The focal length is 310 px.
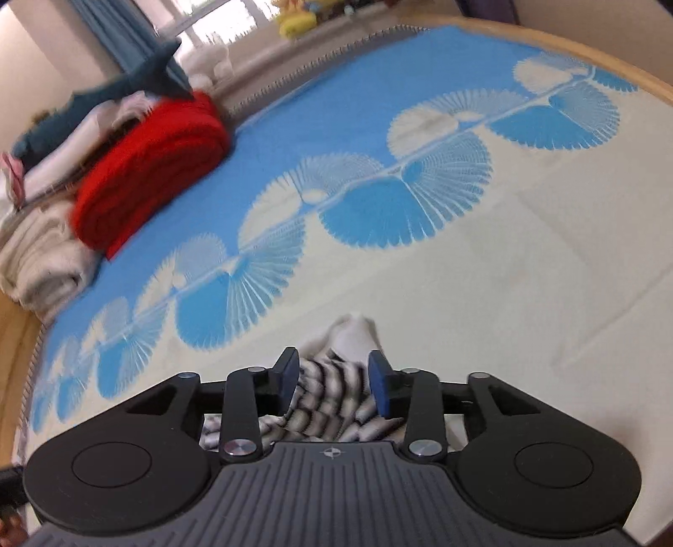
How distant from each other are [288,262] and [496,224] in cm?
26.9

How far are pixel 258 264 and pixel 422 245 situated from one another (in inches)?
9.45

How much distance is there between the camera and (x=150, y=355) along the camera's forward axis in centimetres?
46.1

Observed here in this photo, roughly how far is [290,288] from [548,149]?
1.294 ft

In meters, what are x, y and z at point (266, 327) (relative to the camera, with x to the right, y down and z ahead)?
(-0.086, 0.056, 0.374)

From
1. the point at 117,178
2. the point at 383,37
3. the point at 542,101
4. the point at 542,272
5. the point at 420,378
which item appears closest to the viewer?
the point at 420,378

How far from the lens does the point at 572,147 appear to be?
0.306 metres

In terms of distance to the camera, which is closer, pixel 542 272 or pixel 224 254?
pixel 542 272

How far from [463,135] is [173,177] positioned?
29.37 inches

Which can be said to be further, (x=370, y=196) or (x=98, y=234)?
(x=98, y=234)

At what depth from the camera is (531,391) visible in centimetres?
20.4

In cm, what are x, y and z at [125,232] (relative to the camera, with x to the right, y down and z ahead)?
(-66.6, -15.3, 82.7)

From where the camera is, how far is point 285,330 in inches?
14.08

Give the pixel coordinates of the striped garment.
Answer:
[336, 396]

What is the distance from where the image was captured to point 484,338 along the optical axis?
249 mm

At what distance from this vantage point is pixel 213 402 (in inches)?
3.31

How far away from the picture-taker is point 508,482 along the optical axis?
0.140 ft

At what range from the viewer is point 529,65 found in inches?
17.56
